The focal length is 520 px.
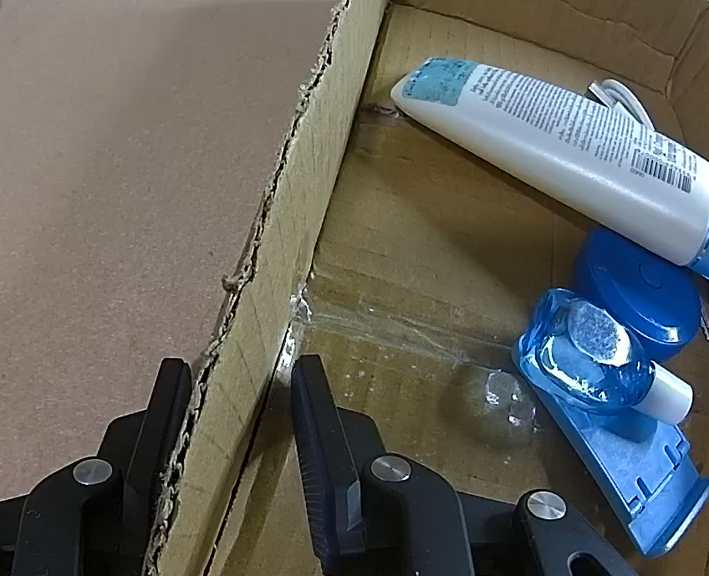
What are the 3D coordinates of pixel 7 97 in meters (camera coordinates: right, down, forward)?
(-0.140, -0.078, 0.165)

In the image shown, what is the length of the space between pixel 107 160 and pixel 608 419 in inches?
7.11

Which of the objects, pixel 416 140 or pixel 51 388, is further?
pixel 416 140

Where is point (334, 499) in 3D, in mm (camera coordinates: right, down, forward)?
(-2, 34, 77)

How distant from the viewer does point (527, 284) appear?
0.518 ft

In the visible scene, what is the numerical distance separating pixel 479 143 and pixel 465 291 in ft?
0.155

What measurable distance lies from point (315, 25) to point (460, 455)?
0.182m

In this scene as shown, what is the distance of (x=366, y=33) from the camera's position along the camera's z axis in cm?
15.7

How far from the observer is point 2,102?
16.3 centimetres

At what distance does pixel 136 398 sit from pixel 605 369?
125mm

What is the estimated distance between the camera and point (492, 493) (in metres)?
0.127

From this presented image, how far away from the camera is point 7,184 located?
5.81 inches

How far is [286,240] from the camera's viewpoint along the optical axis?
0.344 ft

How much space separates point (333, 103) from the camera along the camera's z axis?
0.409 feet

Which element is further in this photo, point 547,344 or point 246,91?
point 246,91

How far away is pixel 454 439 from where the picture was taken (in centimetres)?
13.2

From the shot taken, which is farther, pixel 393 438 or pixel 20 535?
pixel 393 438

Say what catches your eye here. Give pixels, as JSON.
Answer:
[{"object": "cardboard box", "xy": [311, 153]}]
